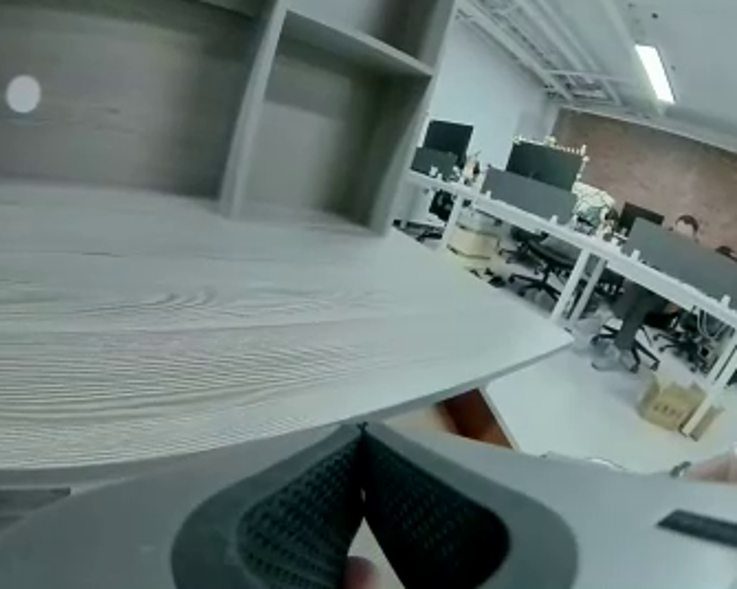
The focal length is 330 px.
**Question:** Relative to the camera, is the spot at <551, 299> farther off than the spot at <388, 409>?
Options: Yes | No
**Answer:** Yes

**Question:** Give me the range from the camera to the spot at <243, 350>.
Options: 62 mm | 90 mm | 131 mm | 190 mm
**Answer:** 190 mm

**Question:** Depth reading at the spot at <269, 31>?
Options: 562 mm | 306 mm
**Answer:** 306 mm

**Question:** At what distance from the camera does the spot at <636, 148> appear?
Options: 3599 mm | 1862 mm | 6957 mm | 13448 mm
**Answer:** 3599 mm

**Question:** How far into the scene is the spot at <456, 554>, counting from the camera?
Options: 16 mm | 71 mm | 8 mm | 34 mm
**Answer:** 71 mm

